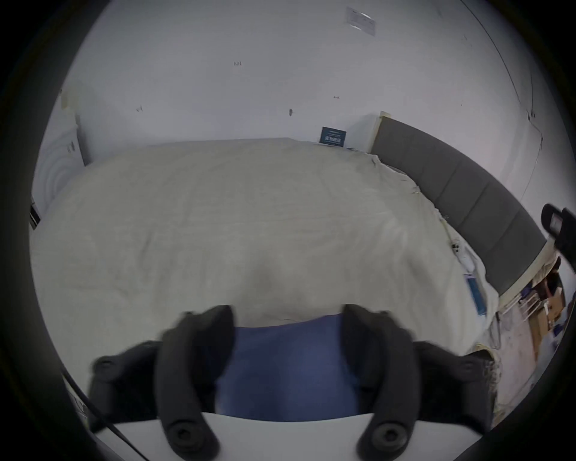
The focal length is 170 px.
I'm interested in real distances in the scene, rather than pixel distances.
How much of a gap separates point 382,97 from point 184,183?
1297mm

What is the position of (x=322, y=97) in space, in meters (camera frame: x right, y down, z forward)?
(0.206, -0.819, 0.815)

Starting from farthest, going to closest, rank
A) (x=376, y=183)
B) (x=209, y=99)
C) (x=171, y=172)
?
(x=209, y=99) > (x=376, y=183) > (x=171, y=172)

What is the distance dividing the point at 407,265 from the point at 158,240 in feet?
1.882

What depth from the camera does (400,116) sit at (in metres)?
0.917

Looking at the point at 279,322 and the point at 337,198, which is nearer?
the point at 279,322

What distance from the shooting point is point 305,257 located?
1.082ft

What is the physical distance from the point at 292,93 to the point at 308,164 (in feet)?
1.809

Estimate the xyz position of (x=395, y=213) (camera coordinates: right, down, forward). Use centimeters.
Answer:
(35.0, -5.8, 48.5)

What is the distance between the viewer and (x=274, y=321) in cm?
23.5

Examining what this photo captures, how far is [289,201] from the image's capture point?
0.449 metres

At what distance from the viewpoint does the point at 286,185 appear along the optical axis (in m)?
0.510

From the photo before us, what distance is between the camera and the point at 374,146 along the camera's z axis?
95.5 centimetres

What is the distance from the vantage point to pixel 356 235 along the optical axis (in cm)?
39.5

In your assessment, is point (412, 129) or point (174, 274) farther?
point (412, 129)

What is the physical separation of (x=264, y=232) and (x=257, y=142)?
0.671 meters

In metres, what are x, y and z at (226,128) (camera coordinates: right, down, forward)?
(-0.373, -0.618, 0.861)

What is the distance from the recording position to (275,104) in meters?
0.816

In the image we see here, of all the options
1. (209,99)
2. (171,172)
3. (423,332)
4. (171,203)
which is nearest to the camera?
(423,332)

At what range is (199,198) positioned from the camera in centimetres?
40.5

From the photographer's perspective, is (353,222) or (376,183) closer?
(353,222)

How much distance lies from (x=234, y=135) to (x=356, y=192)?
2.644 feet

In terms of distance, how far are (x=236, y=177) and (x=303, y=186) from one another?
215mm
